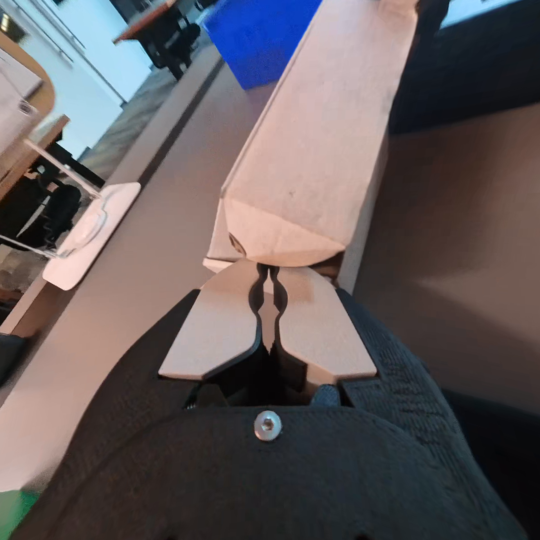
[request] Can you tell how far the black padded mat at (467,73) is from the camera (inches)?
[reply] Roughly 7.4 inches.
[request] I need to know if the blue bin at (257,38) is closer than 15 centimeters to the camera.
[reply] No.
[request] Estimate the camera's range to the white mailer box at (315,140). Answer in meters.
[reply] Roughly 0.095 meters.
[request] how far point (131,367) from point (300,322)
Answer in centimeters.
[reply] Roughly 5.4 centimeters.
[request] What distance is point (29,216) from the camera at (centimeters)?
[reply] Roughly 131.3 centimeters.
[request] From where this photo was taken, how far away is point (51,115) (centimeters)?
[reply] Roughly 330.5 centimeters.
